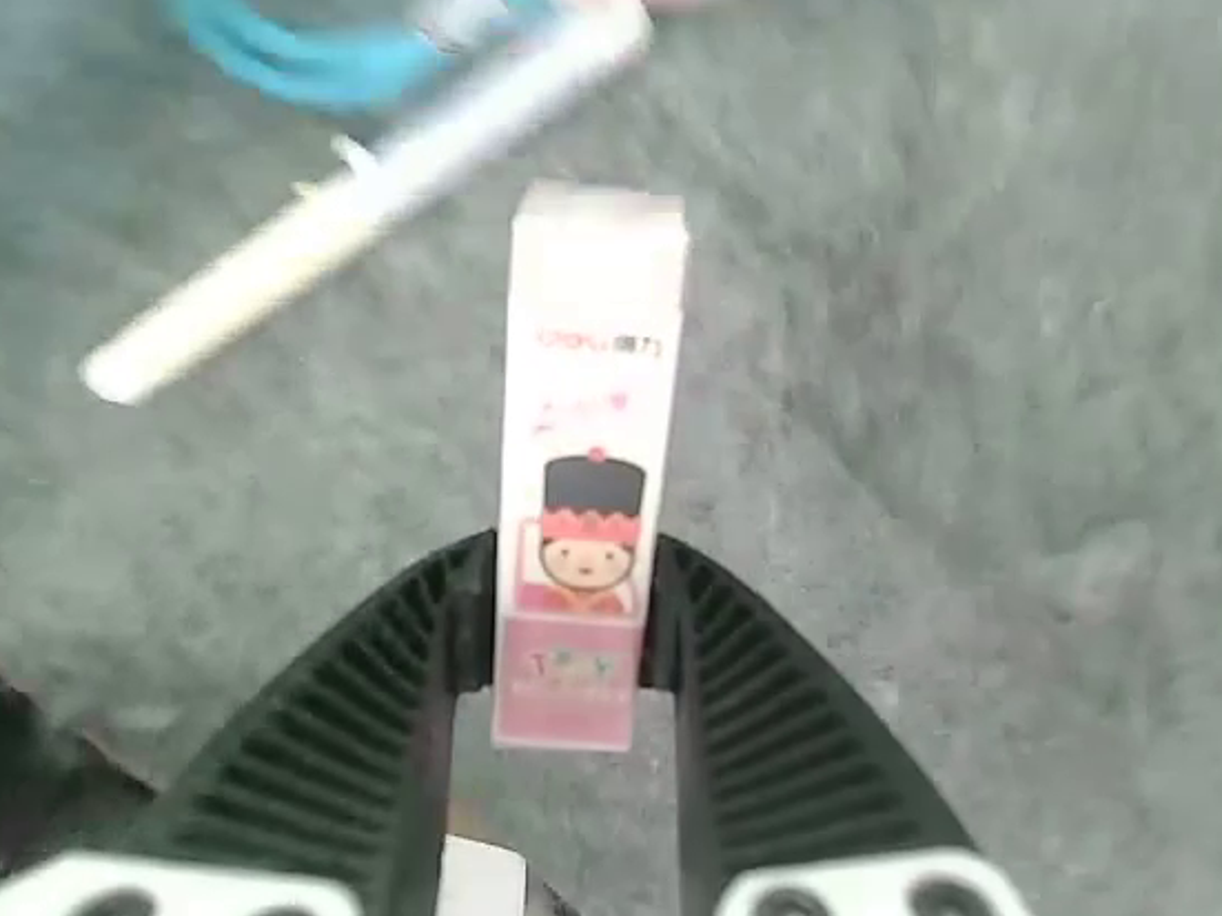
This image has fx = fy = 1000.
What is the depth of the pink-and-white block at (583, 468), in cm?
11.2
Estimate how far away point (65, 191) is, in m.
0.212
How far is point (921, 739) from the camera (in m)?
0.261
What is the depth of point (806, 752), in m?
0.093
